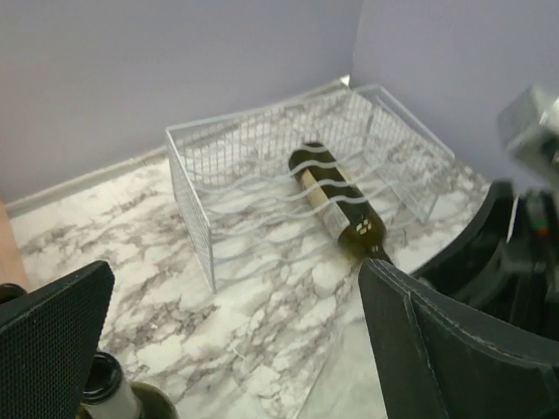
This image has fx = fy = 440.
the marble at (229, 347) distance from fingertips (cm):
44.5
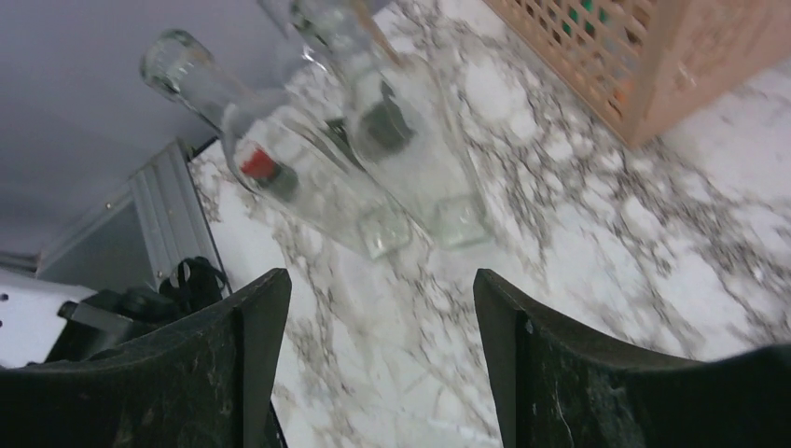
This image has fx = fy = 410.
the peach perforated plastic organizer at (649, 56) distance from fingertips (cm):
23.0
